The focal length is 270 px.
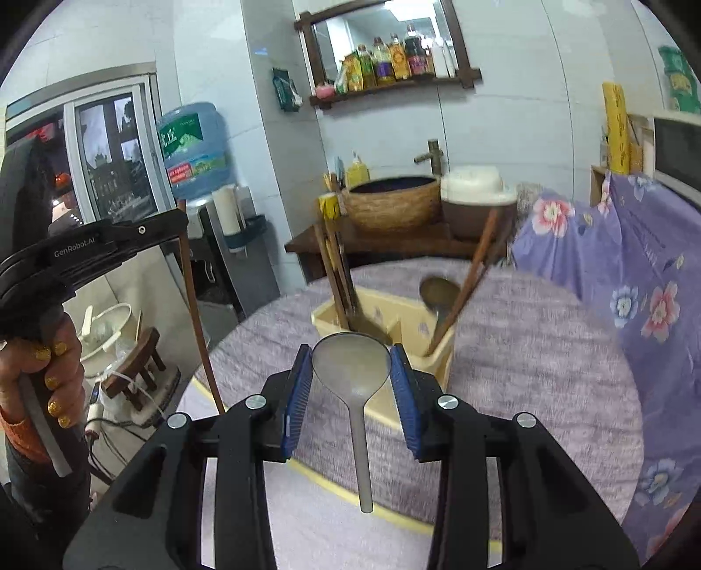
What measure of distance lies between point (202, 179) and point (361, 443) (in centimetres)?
105.5

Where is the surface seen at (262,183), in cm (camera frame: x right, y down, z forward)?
(-35.6, -39.8, 99.0)

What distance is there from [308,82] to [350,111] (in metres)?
0.28

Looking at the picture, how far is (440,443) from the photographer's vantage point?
0.06m

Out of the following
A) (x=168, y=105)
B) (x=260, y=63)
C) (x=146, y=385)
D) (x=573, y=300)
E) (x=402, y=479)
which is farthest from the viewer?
(x=168, y=105)

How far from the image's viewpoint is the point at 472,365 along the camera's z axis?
0.36m

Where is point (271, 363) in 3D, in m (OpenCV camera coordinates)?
(-0.145, 0.146, 0.458)

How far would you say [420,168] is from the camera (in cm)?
110.3

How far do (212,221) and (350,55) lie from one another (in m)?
0.91

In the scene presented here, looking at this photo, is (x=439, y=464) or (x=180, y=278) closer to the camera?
(x=439, y=464)

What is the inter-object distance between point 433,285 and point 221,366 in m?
0.43

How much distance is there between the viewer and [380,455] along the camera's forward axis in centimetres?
27.6

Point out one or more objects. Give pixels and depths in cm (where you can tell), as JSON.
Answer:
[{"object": "cream-yellow perforated plastic utensil holder", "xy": [438, 355], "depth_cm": 21.1}, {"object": "brown wooden stick", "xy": [473, 272], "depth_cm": 20.2}, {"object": "pale grey translucent plastic spoon", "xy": [353, 366], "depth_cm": 11.6}, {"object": "yellow edge band", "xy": [365, 506]}, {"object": "metal spoon", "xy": [440, 292], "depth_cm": 22.8}]

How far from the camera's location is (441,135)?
98.9cm

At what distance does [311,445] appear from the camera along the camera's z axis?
0.997ft

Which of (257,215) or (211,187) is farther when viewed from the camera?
(257,215)

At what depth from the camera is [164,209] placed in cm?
99.1

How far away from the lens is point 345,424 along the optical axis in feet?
1.07
